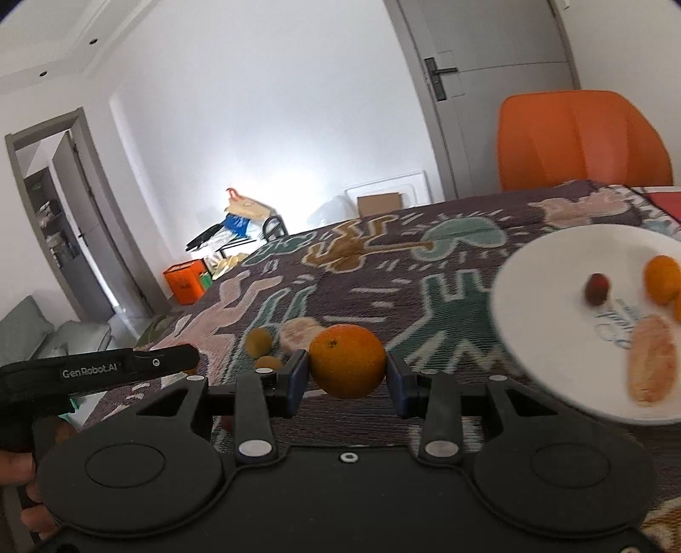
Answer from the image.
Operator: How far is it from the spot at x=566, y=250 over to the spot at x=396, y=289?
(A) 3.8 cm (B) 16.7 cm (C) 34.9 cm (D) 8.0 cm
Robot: (B)
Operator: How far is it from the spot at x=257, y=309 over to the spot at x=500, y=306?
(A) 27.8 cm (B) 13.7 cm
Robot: (A)
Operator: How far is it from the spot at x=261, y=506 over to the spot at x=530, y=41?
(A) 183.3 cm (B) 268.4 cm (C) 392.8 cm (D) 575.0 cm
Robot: (A)
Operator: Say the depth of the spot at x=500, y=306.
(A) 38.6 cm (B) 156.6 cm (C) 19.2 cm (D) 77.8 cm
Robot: (C)
